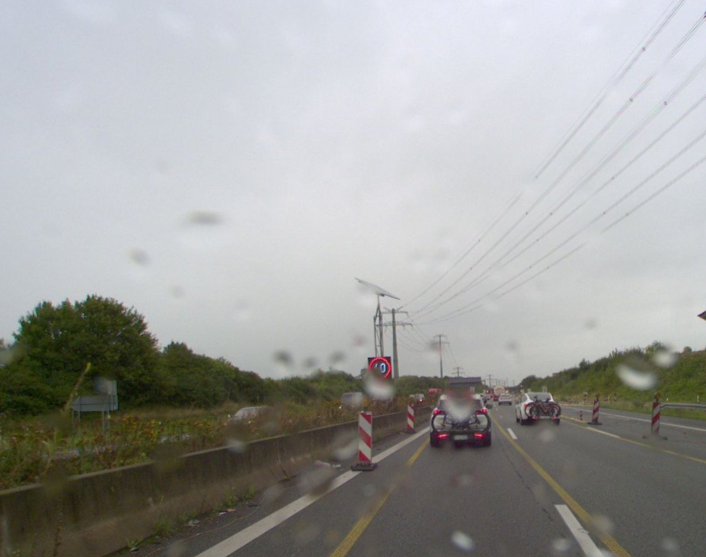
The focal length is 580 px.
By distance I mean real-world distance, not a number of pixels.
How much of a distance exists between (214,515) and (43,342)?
5527 centimetres

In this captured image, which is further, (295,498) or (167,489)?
(295,498)

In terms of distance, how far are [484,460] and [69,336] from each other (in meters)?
53.2

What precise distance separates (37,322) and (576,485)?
58.3m

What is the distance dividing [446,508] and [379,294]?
2202 cm

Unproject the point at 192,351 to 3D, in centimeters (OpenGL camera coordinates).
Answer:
(-1880, -913, -7335)

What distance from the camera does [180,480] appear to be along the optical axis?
24.0 ft

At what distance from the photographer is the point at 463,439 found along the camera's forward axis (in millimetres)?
14943

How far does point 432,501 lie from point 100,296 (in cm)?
6061

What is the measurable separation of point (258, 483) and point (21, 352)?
2145 inches

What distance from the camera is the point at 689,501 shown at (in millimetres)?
6869

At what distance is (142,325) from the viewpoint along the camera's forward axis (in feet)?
209

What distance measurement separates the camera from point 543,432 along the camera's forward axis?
808 inches

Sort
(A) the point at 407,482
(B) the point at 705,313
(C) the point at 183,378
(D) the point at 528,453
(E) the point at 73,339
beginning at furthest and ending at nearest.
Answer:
(C) the point at 183,378, (E) the point at 73,339, (B) the point at 705,313, (D) the point at 528,453, (A) the point at 407,482

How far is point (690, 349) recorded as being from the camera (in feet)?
235

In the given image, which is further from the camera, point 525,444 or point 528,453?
point 525,444

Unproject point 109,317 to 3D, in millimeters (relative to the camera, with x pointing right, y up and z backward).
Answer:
(-22479, -4188, -59595)

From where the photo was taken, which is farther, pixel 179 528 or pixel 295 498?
pixel 295 498

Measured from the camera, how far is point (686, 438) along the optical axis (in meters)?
16.3

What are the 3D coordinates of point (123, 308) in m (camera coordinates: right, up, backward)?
(-22.06, -3.44, -62.13)

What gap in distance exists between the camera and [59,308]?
6016 cm

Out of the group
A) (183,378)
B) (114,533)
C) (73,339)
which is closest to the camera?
(114,533)

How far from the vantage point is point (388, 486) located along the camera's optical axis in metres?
9.13
